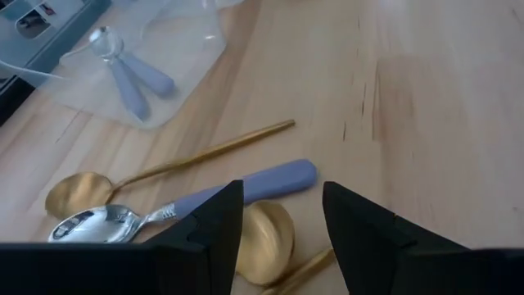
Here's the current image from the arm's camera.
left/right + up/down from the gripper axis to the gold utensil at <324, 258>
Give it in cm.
right: 2.0 centimeters, down: 3.9 centimeters

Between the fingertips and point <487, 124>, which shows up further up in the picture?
point <487, 124>

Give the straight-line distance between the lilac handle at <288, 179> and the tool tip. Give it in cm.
4.6 centimeters

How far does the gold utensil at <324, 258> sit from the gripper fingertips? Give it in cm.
4.5 centimeters

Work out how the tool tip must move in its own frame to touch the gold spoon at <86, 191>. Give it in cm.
left: 13.3 centimeters, down: 3.4 centimeters, forward: 6.4 centimeters

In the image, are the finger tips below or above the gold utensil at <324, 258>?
above

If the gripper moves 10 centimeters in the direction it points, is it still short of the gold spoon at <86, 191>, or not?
no

